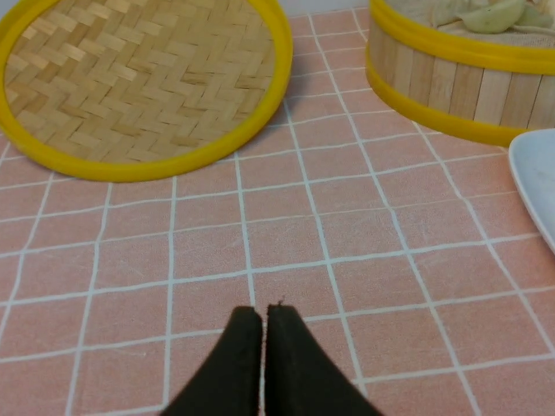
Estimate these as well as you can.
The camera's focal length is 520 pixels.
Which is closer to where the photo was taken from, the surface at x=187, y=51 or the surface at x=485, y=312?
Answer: The surface at x=485, y=312.
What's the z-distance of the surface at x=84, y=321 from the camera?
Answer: ~29.3 cm.
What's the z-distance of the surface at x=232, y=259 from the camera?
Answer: ~32.4 cm.
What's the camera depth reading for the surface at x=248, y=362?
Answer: ~8.8 cm.
